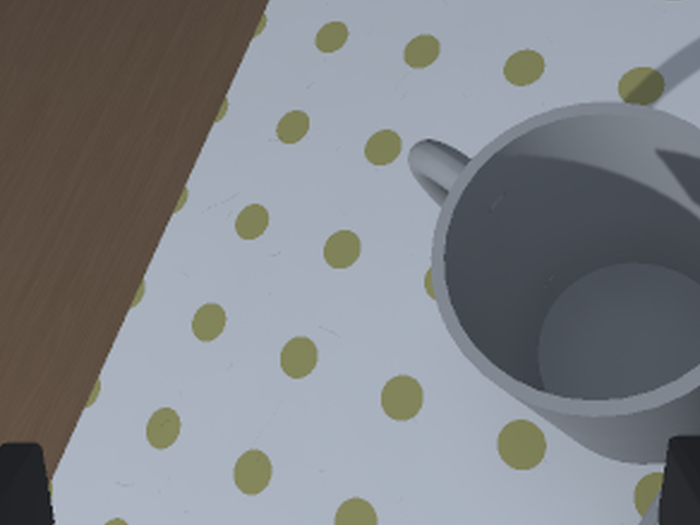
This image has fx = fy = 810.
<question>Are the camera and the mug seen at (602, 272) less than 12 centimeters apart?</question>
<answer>no</answer>
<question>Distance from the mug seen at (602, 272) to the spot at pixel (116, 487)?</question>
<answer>20.6 centimeters</answer>
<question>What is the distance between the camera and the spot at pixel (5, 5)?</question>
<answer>150.9 centimeters</answer>
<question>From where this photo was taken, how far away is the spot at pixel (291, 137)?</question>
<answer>34.8 centimeters</answer>
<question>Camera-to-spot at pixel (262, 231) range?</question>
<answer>33.9 centimeters</answer>
